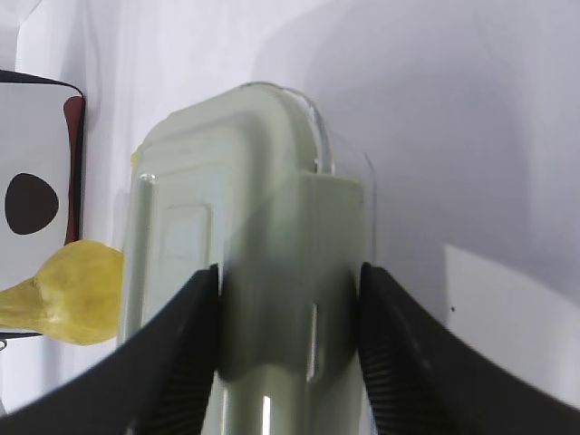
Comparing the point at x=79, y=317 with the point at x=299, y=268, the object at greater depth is the point at x=79, y=317.
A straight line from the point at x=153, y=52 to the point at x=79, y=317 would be 18.7 cm long.
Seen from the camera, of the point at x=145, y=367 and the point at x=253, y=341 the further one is the point at x=253, y=341.
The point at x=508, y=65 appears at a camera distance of 12.8 cm.
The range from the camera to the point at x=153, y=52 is 31.9 cm.
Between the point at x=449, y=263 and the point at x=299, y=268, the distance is 6.0 cm.
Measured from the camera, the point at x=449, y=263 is 13.9 cm away.
